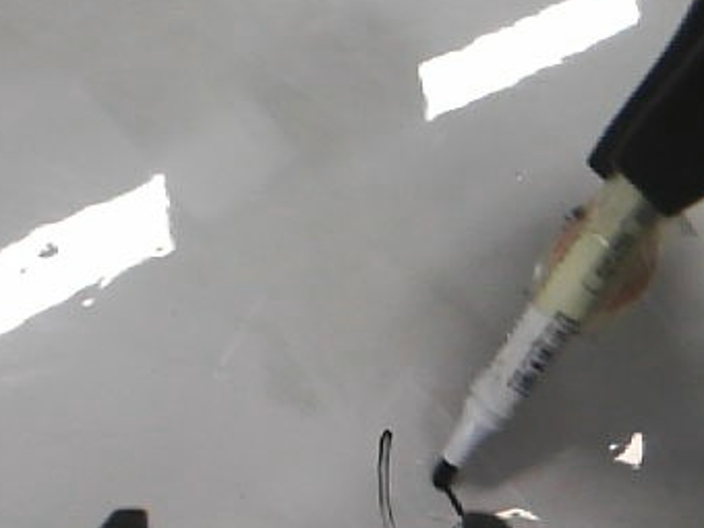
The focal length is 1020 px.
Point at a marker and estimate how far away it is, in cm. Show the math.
Pixel: (620, 220)
Edges: (433, 473), (642, 194)
Size in the image = sqrt((642 - 433)^2 + (473 - 194)^2) = 349 px
True size ≈ 9.2 cm
Distance from the camera = focal length * true size / size in the image = 1020 * 9.2 / 349 = 26.9 cm
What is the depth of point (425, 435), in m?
0.29
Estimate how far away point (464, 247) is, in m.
0.33
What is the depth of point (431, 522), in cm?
27.2
